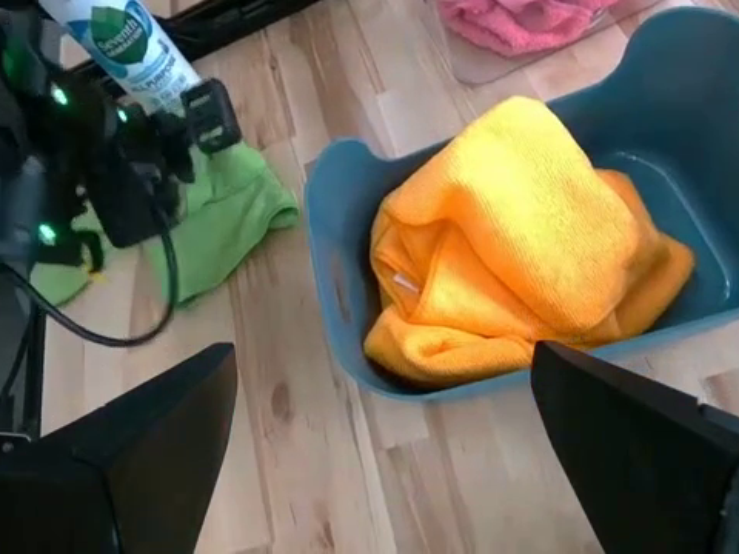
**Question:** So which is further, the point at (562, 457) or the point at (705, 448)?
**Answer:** the point at (562, 457)

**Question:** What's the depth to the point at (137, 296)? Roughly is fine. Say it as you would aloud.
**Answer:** forty-nine centimetres

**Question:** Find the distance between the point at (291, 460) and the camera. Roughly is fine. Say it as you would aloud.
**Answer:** thirty-eight centimetres

